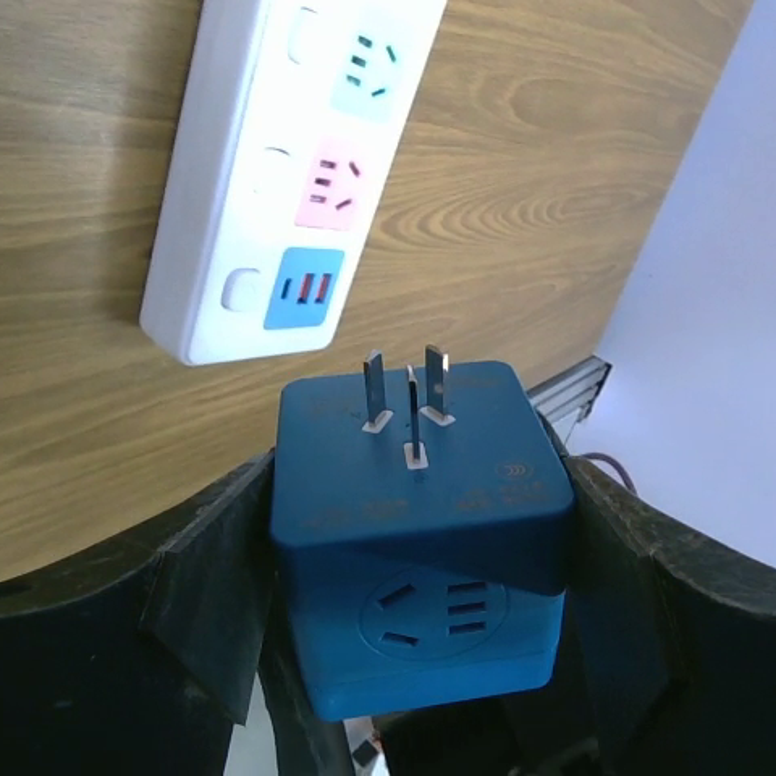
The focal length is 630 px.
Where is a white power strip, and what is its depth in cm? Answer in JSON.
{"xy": [275, 194], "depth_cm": 21.2}
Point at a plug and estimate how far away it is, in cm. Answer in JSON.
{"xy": [411, 534], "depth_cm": 11.6}
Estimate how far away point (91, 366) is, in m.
0.23
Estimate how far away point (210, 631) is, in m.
0.10
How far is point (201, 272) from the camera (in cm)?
20.7
